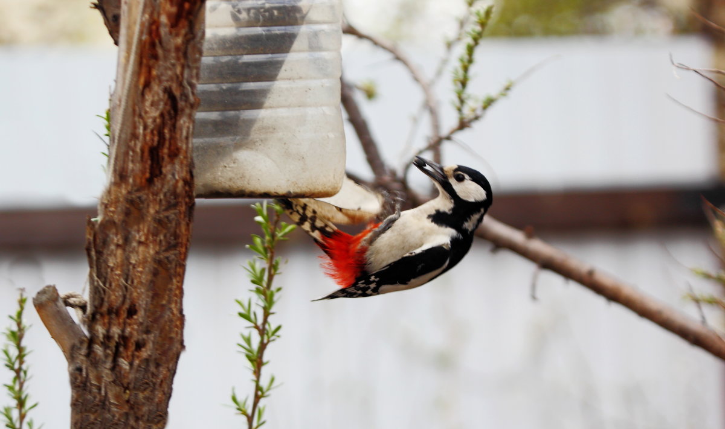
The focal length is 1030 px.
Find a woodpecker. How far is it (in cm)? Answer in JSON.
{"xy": [400, 235], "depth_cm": 95.8}
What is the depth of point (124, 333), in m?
0.704
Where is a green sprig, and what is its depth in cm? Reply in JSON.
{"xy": [469, 58], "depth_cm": 90.8}
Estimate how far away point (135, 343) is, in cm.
70.6
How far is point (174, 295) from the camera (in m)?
0.711
